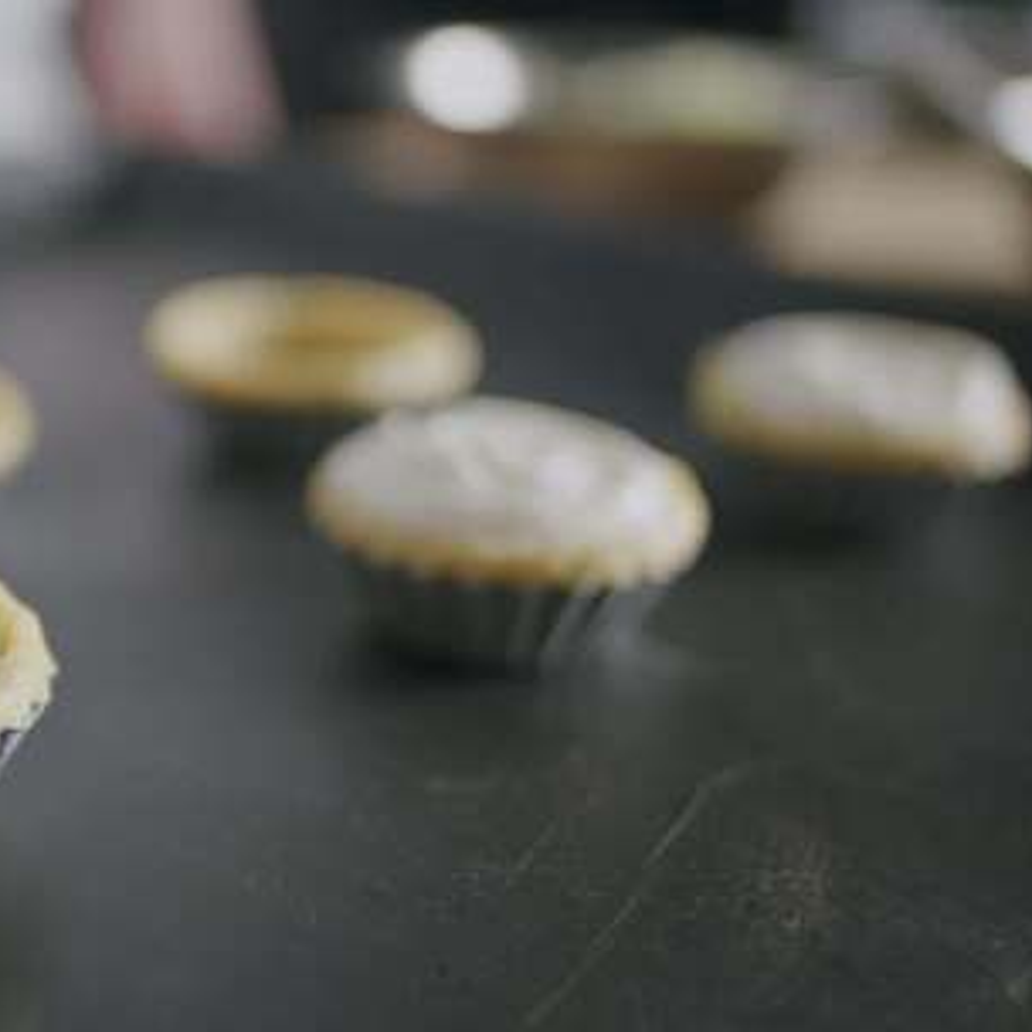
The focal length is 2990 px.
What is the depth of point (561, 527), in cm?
50.7
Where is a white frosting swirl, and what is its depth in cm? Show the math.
Position in the image: (514, 480)
Endpoints: (324, 463), (701, 504)
Size in the image = sqrt((701 - 324)^2 + (504 - 463)^2) = 379 px
Actual size ≈ 6.6 cm
Distance from the camera = focal length * actual size / size in the image = 2990 * 6.6 / 379 = 52.1 cm
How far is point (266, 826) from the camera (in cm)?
46.0
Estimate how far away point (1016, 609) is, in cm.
55.5
